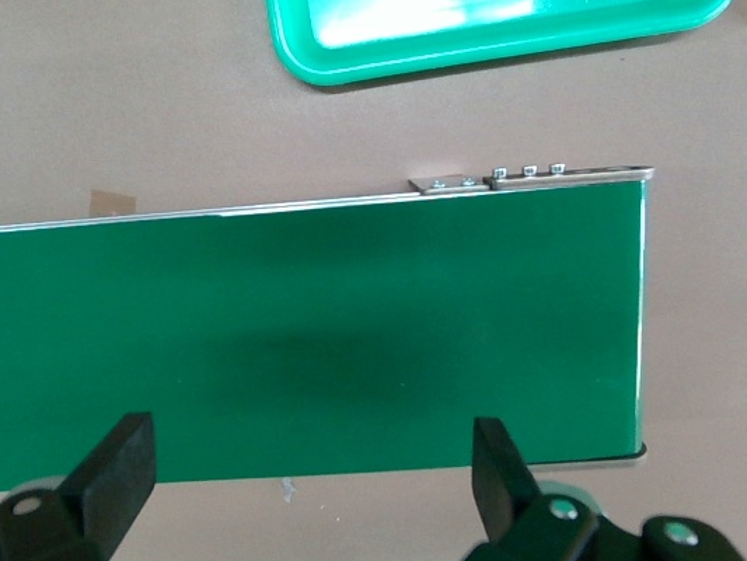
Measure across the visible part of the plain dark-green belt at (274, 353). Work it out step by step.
True size ≈ 14.9 cm
Edge pixels: (267, 206), (281, 476)
Size in the image = √((281 - 267)² + (476 - 206)²) = 270 px
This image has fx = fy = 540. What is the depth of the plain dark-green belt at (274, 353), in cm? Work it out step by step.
Depth = focal length · true size / size in the image = 540 · 14.9 / 270 = 29.8 cm
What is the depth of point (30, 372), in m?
0.291
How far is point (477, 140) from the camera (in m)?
0.330
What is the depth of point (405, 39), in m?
0.316
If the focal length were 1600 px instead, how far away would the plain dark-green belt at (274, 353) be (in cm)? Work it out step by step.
Depth = focal length · true size / size in the image = 1600 · 14.9 / 270 = 88.3 cm
